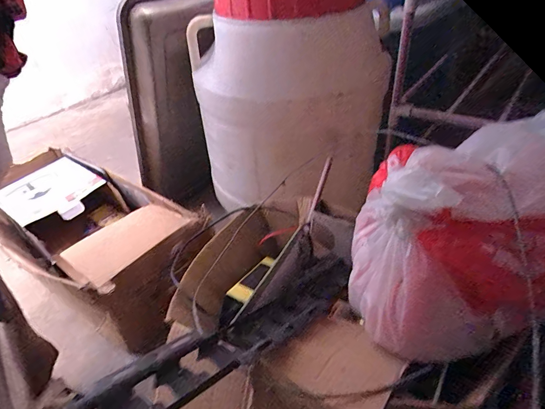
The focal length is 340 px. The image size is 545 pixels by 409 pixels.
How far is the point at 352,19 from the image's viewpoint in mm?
665

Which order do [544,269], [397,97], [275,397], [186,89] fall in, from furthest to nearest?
[186,89] > [397,97] > [275,397] > [544,269]

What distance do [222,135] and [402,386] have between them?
0.485 meters

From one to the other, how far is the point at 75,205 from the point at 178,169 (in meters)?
0.235

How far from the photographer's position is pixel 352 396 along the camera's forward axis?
0.324 m

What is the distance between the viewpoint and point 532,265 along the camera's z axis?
31.7 centimetres

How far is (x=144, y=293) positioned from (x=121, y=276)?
53 mm

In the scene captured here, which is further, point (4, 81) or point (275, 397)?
point (275, 397)

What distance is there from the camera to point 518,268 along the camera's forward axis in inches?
12.59

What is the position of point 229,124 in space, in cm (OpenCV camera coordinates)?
(-7.9, -14.5, 62.1)

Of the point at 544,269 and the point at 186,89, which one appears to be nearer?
the point at 544,269

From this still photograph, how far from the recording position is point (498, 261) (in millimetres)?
324

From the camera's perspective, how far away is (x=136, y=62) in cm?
65.9

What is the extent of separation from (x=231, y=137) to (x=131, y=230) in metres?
0.259

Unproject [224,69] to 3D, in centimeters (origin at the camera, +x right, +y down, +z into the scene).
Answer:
(-8.4, -23.2, 58.6)

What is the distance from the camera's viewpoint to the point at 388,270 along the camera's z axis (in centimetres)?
35.7

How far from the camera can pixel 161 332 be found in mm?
583

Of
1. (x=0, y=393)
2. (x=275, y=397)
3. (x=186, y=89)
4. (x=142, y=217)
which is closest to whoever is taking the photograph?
(x=0, y=393)

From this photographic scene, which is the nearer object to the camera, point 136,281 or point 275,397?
point 275,397

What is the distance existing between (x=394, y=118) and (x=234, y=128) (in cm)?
27.9

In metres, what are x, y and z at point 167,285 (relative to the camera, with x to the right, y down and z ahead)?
(-0.188, 0.144, 0.608)

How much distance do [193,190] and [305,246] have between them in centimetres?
37.0

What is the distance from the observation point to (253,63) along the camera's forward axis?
1.815 feet
